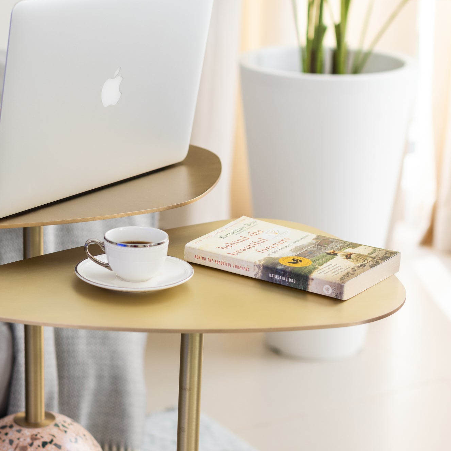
**The white ceramic planter: how wide in meters? Leave out the unit.**
0.28

**What is the real-world size of the white ceramic planter at its longest in meters? Leave out the unit.**
0.58

**Roughly how long would you say the paperback book is in meters? Leave out the unit.**
0.24

**distance camera the white ceramic planter
Answer in meters. Leave out the unit.**
2.72

